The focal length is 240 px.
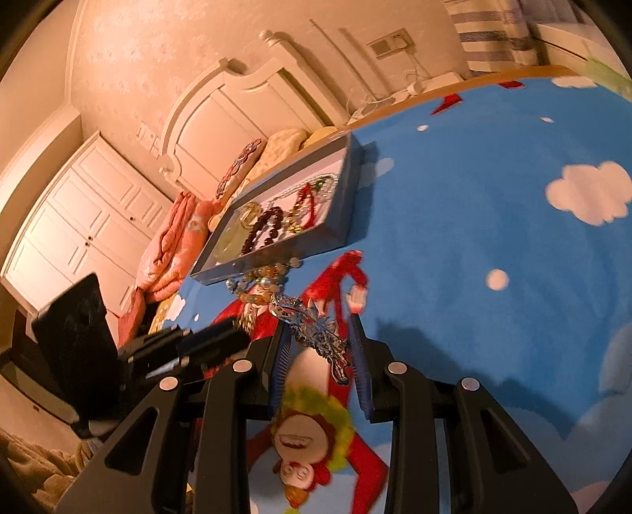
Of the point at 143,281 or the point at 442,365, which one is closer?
the point at 442,365

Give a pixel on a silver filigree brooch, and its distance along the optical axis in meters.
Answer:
(311,328), 0.120 meters

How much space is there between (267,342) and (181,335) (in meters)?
0.14

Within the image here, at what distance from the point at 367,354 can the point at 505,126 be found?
0.24 meters

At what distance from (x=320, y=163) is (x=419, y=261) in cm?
23.8

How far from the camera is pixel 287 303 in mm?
123

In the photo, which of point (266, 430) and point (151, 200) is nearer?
point (266, 430)

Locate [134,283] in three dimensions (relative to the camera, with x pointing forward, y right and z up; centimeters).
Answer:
(181.0, -172.1, -21.0)

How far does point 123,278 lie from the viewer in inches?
68.13

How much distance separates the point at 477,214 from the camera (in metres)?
0.14

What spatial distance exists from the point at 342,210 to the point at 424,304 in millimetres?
117

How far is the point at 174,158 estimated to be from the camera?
4.989ft

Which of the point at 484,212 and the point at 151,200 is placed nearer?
the point at 484,212

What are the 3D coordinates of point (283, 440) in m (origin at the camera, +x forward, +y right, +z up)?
(0.135, -0.024, -0.124)

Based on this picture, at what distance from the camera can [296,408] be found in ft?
0.48

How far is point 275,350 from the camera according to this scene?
0.09m

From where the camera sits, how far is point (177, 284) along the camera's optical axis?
1116 millimetres

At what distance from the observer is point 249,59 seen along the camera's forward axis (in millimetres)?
831

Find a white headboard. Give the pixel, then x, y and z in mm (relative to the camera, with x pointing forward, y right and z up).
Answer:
(236, 115), at (1097, -438, 790)
